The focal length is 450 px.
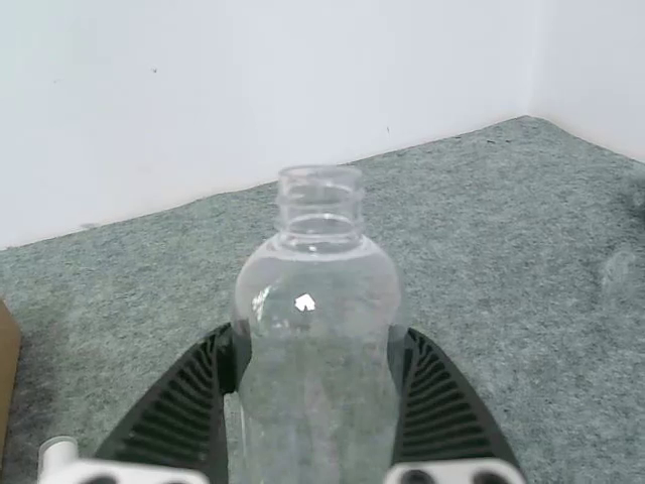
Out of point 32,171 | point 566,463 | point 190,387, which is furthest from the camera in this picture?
point 32,171

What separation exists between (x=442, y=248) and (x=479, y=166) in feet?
0.47

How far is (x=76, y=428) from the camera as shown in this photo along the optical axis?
0.875ft

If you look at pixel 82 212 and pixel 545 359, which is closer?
pixel 545 359

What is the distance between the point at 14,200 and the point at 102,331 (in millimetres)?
188

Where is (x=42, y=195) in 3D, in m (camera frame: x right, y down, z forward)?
(-0.273, -0.045, 0.431)

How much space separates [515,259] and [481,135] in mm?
223

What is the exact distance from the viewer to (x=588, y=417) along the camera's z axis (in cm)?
24.4

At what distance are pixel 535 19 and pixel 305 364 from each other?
0.54 meters

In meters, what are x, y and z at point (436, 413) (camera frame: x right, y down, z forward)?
(0.021, 0.035, 0.092)

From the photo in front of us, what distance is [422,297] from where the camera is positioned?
325 mm

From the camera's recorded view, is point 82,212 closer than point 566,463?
No

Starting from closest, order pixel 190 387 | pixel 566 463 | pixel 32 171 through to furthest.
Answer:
pixel 190 387
pixel 566 463
pixel 32 171

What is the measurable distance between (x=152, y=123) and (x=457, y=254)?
30.0 centimetres

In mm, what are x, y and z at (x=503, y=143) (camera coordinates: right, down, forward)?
(189, -109, 503)

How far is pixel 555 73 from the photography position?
1.774ft

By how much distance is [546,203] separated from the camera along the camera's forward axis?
406 mm

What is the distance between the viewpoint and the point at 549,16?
516 mm

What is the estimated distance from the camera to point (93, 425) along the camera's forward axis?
26.9 cm

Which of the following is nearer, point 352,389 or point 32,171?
point 352,389

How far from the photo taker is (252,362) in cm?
11.6

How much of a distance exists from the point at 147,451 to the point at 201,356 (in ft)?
0.10

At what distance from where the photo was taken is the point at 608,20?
475 millimetres
